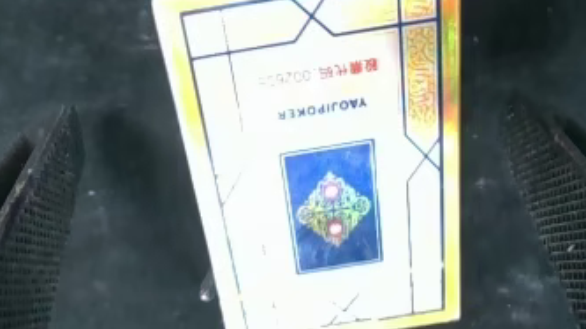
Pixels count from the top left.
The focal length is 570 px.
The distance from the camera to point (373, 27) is 11.6 centimetres.
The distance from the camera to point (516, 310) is 18.1 centimetres.
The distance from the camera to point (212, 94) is 11.8 centimetres.
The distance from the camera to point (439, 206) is 13.9 centimetres.
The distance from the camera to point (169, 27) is 11.0 centimetres.
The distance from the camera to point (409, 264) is 14.6 centimetres.
